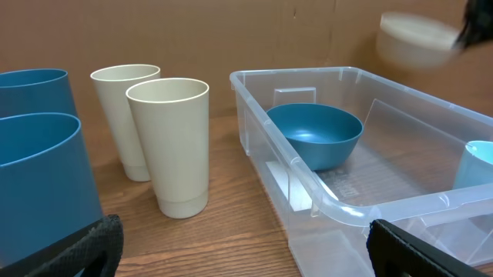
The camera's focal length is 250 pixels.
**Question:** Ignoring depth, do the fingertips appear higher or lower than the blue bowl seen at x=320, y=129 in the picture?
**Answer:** The fingertips are lower in the picture.

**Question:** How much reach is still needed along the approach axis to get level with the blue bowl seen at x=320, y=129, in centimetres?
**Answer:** I'd say 38.2 cm.

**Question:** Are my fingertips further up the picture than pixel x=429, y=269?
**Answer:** Yes.

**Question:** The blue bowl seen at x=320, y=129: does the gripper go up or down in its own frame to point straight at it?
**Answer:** You'd move down.

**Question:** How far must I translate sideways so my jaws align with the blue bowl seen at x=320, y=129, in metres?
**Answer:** Maybe 0.145 m to the right.

